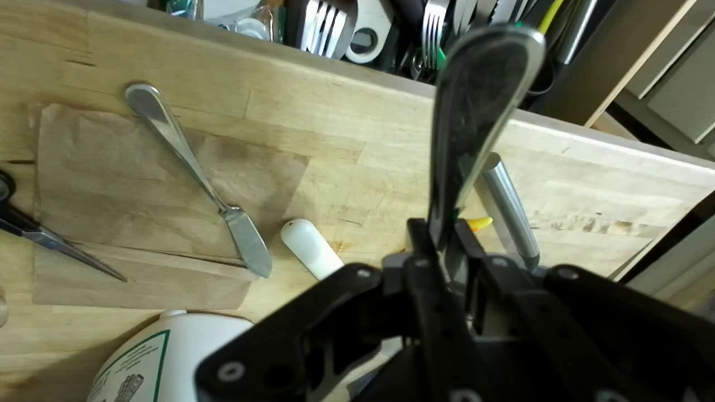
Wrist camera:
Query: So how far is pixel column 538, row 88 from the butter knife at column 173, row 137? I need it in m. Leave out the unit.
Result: 0.388
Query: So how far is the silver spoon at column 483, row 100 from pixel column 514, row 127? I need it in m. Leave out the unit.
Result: 0.241
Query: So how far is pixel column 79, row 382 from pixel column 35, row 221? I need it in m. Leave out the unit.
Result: 0.257
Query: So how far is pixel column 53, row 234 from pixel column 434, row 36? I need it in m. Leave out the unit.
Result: 0.376
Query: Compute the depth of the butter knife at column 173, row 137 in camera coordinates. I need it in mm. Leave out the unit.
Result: 264
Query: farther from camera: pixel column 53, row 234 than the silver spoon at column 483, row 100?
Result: yes
